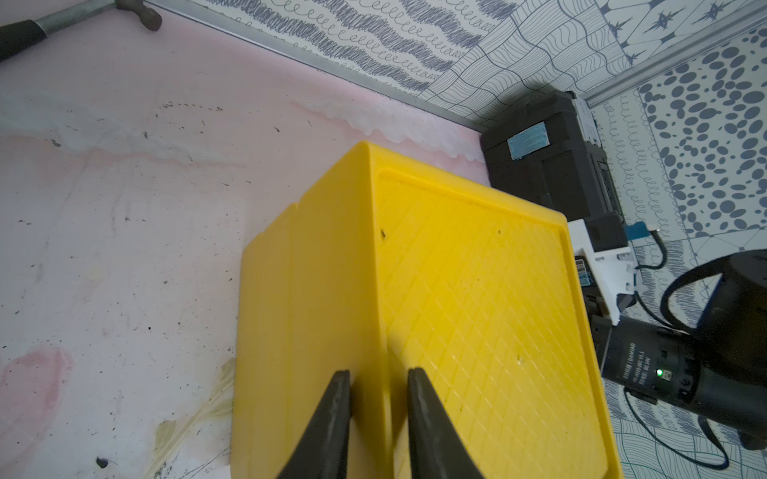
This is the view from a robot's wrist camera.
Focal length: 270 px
On the wrist cam picture, the hammer is away from where the fingers aim, vertically, by 5.5 inches up.
Ignoring sideways offset, the hammer is ahead of the fingertips along the approach axis by 8.6 inches.
Horizontally, the hammer is offset from the gripper to the left.
